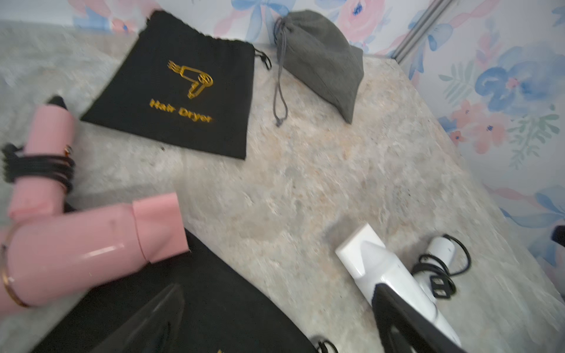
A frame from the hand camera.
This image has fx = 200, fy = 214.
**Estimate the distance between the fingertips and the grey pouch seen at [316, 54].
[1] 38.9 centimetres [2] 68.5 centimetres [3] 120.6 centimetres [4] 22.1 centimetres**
[1]

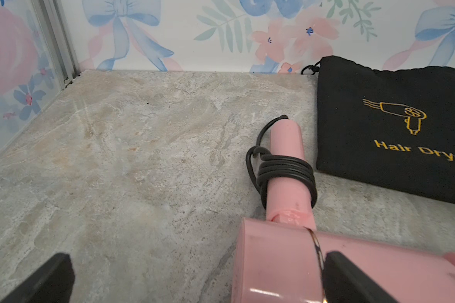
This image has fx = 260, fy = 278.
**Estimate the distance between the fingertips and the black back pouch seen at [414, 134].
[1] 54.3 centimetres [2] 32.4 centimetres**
[2]

